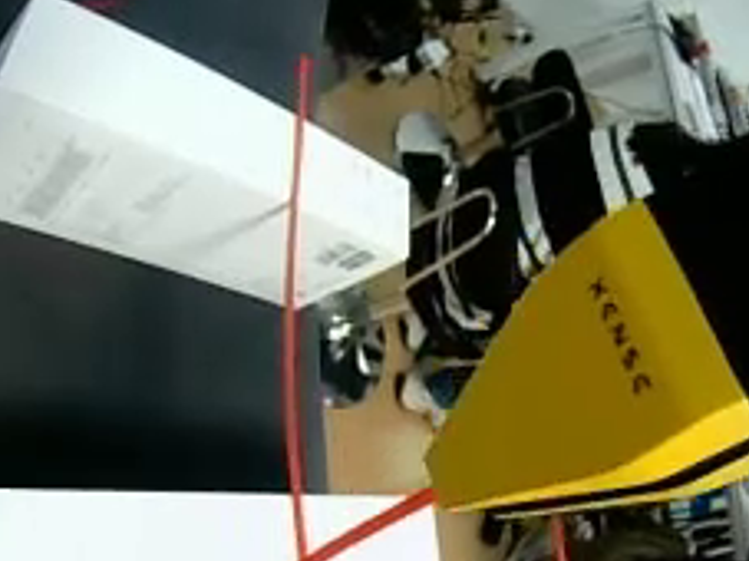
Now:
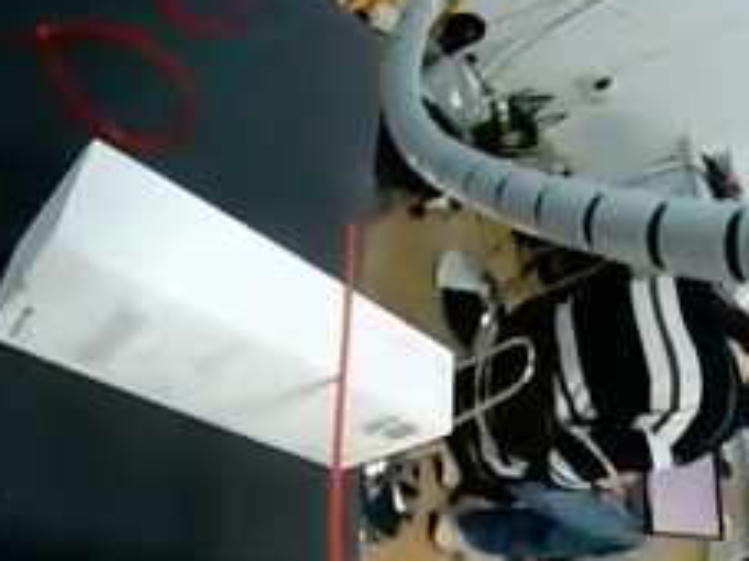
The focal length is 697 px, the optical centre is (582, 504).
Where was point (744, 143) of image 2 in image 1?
[712, 6]
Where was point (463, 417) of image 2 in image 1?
[425, 271]
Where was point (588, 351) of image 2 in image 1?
[547, 199]
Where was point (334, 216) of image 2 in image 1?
[285, 54]
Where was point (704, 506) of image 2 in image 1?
hidden
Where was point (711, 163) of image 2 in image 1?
[677, 23]
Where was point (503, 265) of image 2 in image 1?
[464, 127]
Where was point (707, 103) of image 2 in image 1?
out of view
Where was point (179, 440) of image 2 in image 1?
[131, 287]
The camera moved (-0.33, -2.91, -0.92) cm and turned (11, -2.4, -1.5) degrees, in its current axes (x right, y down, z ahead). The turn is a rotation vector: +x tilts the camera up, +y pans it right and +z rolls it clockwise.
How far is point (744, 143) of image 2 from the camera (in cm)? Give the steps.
Match in image 1: (712, 6)
Lens distortion: too large to triangulate
Depth ≈ 298.4 cm
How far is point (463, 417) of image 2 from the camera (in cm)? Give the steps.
Match in image 1: (425, 271)
Lens distortion: too large to triangulate
Depth ≈ 122.9 cm
